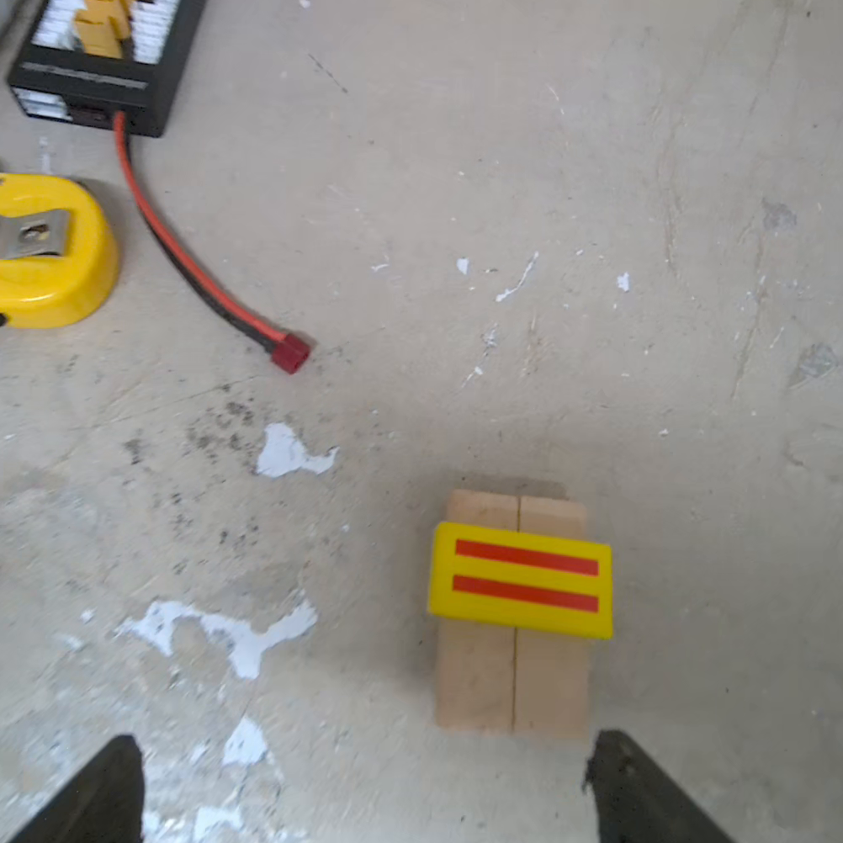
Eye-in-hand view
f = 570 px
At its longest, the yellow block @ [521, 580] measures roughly 58 mm.
